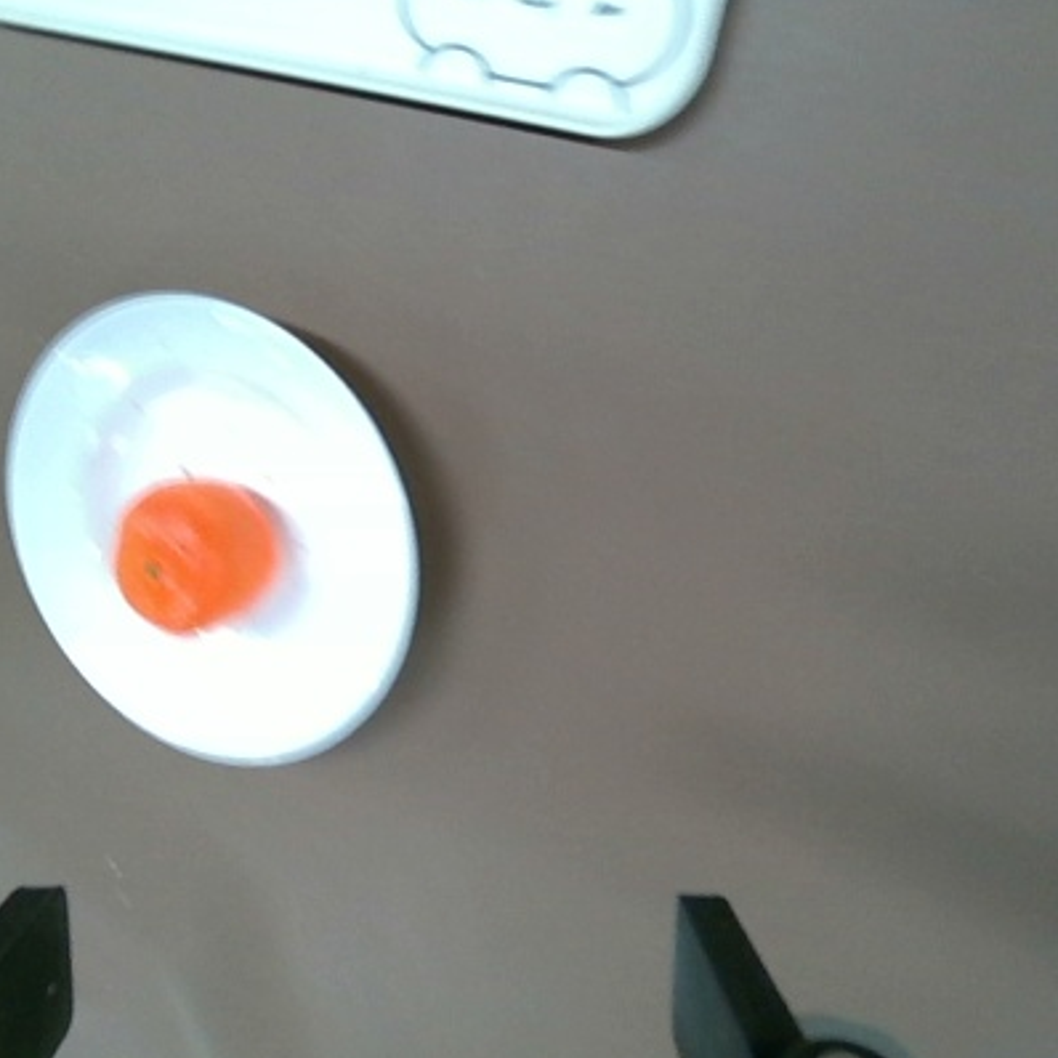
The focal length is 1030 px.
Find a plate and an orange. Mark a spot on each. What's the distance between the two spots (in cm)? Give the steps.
Plate: at (171, 386), depth ≈ 48.8 cm
Orange: at (195, 540), depth ≈ 44.9 cm
Gap in the image plane ≈ 7.6 cm
Depth gap = 48.8 - 44.9 = 3.9 cm
Straight-line distance = √(gap in the image plane² + depth gap²) = √(7.6² + 3.9²) = 8.5 cm
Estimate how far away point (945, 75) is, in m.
0.349
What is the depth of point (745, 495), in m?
0.412
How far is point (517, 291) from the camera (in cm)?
42.6
